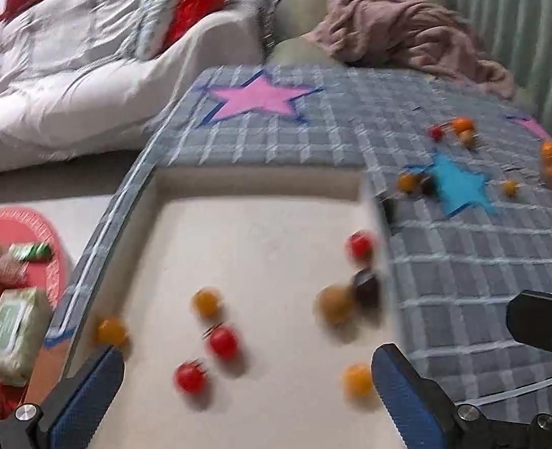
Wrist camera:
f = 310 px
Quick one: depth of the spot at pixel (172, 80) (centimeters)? It's roughly 90.5 cm from the lens.
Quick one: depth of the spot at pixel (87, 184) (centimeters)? It's roughly 121.6 cm from the lens.
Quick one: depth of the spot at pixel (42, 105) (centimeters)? It's roughly 96.5 cm from the lens.
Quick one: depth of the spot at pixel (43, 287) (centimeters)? It's roughly 44.9 cm from the lens.
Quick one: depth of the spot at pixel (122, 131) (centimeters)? It's roughly 103.8 cm from the lens.
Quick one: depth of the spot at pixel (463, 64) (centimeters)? It's roughly 79.4 cm from the lens.
